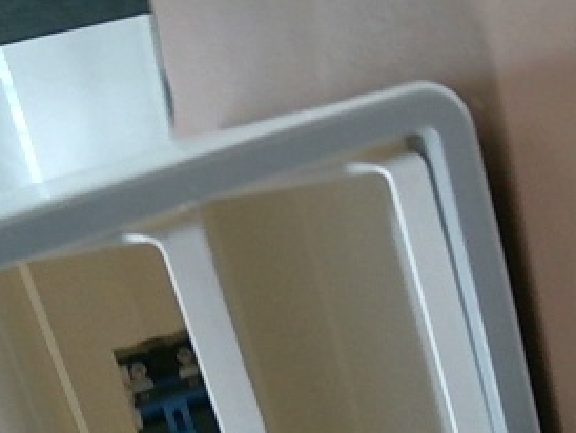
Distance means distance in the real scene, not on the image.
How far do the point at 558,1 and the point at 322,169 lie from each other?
75 millimetres

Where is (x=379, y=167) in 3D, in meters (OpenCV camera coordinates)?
(0.026, -0.014, 0.234)

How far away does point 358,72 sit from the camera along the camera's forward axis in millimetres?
314

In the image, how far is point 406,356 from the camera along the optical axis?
10.39 inches

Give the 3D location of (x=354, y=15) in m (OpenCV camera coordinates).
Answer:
(0.024, -0.073, 0.305)

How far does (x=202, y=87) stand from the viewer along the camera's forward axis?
21.88 inches

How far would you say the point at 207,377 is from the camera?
8.53 inches

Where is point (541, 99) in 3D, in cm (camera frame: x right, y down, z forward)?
(6.6, -3.0, 21.2)

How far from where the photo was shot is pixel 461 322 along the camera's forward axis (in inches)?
9.50

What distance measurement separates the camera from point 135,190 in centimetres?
20.5

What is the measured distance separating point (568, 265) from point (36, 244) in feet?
0.457

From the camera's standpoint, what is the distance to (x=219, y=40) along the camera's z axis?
484mm

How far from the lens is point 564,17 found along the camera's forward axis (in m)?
0.196

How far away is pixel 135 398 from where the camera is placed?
27.2 cm
